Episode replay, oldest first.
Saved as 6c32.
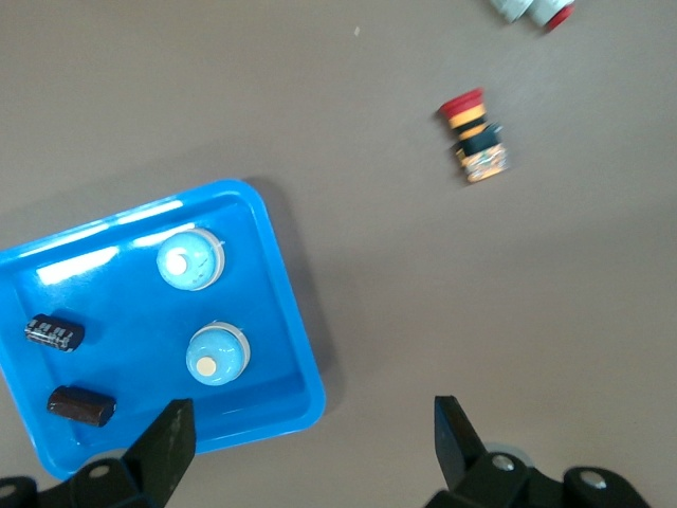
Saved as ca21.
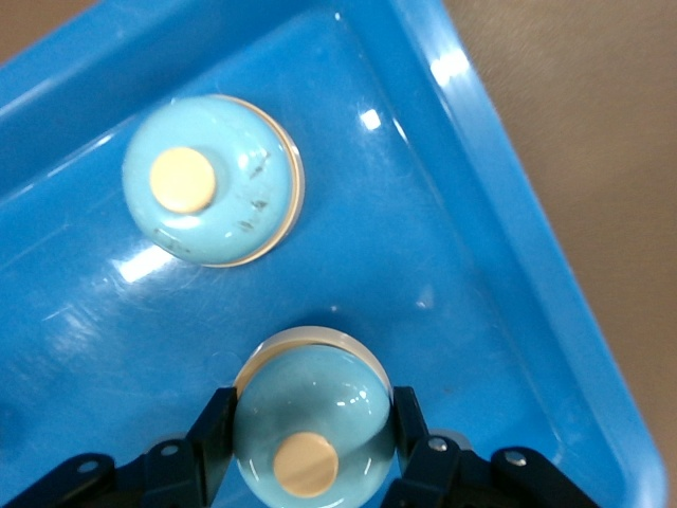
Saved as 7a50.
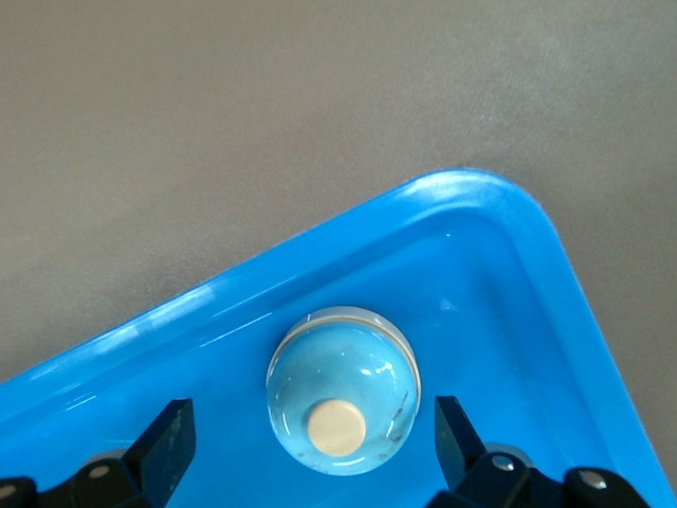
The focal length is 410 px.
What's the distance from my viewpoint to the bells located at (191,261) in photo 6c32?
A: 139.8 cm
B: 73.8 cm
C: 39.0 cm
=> C: 39.0 cm
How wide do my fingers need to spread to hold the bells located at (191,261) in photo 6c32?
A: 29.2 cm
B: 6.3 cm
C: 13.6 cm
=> B: 6.3 cm
